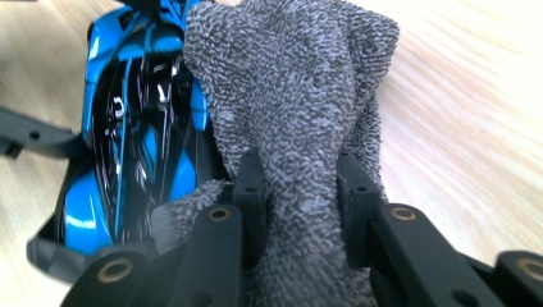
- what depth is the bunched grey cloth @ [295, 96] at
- approximately 7.5 centimetres
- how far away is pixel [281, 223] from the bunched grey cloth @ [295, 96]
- approximately 3.3 centimetres
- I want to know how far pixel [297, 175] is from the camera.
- approximately 6.6 centimetres
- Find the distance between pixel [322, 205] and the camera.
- approximately 6.3 centimetres
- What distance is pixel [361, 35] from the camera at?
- approximately 9.4 centimetres
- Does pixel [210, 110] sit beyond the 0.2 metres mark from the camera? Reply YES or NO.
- NO
